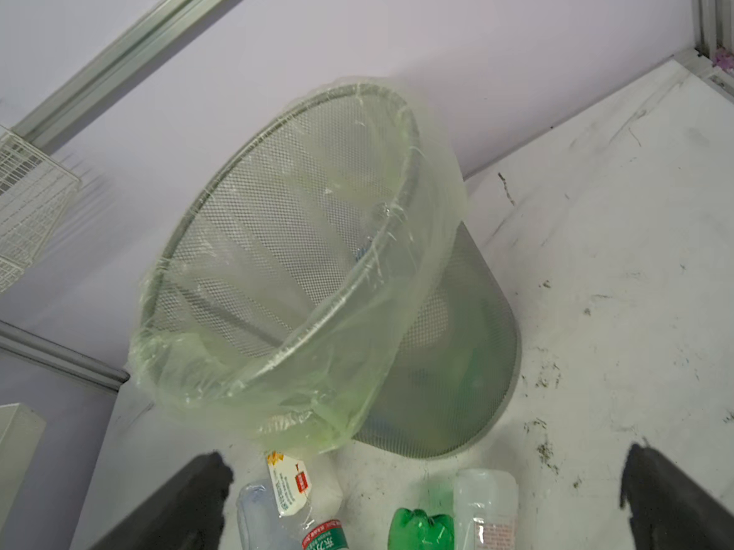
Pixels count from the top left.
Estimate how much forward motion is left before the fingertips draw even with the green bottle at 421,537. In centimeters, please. 15.7 centimeters forward.
